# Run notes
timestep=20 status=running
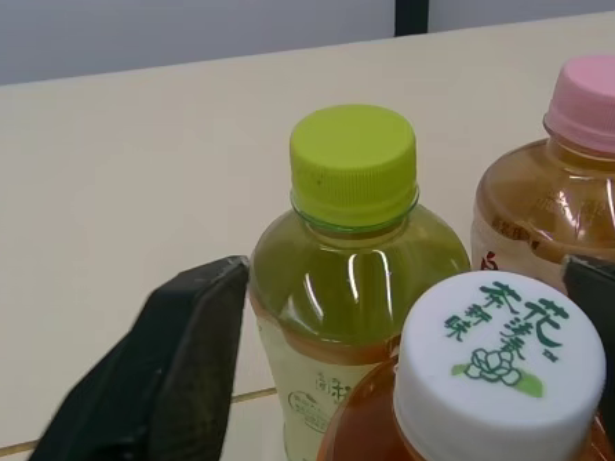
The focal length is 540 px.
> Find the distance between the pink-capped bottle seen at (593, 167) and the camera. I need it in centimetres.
~15 centimetres
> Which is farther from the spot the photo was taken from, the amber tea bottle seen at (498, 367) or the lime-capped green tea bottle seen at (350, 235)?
the lime-capped green tea bottle
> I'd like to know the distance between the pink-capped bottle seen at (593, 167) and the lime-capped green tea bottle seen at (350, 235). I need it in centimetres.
~8 centimetres
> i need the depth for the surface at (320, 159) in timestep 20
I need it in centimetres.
~12 centimetres
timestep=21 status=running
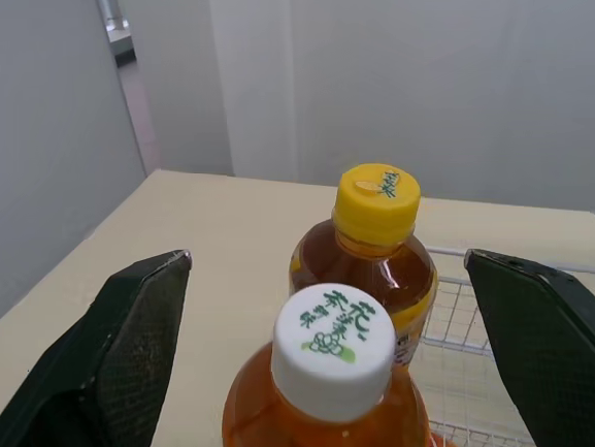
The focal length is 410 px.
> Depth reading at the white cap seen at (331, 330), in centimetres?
~8 centimetres
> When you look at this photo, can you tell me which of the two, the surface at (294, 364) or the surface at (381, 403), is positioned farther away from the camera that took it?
the surface at (381, 403)
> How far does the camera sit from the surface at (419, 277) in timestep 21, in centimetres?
~15 centimetres
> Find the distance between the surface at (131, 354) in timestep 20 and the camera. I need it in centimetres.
~7 centimetres
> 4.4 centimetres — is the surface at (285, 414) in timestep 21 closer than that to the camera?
no
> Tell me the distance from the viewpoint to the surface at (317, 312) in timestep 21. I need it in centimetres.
~8 centimetres
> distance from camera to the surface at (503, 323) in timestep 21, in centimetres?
~9 centimetres
